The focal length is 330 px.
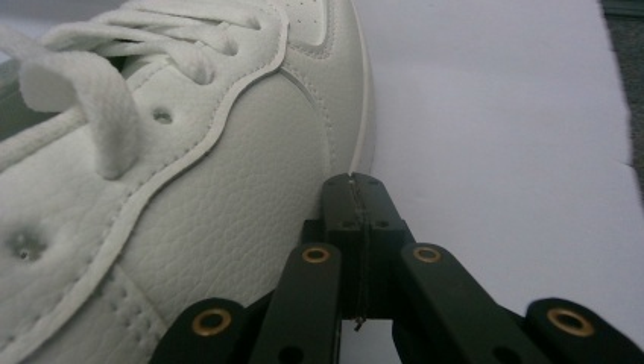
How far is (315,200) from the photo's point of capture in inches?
3.75

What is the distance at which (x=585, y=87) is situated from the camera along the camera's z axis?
0.161m

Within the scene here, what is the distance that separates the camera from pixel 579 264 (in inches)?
5.05

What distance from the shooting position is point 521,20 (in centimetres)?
18.3

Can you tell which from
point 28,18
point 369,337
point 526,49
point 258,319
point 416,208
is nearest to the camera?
point 258,319

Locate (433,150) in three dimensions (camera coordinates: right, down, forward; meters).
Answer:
(0.052, -0.014, 0.154)

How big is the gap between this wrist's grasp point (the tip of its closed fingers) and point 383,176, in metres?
0.044

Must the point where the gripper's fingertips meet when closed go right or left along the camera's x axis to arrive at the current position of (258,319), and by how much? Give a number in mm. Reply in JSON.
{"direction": "left", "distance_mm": 20}

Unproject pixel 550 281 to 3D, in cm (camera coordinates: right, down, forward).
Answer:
(8.9, 3.9, 12.7)

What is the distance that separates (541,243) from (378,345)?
0.254ft

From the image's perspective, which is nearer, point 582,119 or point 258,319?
point 258,319

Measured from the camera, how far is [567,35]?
0.575 feet

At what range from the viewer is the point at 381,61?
179 millimetres

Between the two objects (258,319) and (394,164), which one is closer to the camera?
(258,319)

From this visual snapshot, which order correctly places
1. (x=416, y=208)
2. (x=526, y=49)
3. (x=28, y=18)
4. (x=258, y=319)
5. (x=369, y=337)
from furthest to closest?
(x=28, y=18)
(x=526, y=49)
(x=416, y=208)
(x=369, y=337)
(x=258, y=319)

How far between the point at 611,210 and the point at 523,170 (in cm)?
3.6

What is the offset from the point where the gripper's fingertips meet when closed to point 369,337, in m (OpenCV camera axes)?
(0.009, 0.051, 0.010)

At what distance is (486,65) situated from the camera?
17.2 cm

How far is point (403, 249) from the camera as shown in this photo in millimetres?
72

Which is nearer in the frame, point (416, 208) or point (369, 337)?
point (369, 337)

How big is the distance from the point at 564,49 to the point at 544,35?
0.013 metres

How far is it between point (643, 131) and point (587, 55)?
0.732 ft

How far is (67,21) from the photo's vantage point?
217 mm

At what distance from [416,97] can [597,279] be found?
10.7cm

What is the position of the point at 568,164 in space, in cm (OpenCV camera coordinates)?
(11.0, -0.8, 14.6)

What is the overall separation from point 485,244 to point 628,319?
0.172ft

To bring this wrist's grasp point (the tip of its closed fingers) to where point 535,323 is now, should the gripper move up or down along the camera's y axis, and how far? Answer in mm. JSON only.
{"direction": "down", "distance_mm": 17}
